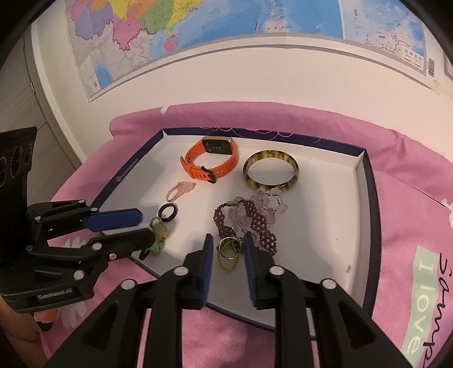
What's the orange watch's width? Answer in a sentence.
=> The orange watch is roughly 6.7 cm across.
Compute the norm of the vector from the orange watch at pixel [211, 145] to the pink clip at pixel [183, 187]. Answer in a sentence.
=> The actual distance between the orange watch at pixel [211, 145] and the pink clip at pixel [183, 187] is close to 6.9 cm.
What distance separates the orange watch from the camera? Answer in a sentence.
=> The depth at the orange watch is 21.8 cm.
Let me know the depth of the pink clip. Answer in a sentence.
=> The photo places the pink clip at a depth of 18.9 cm.
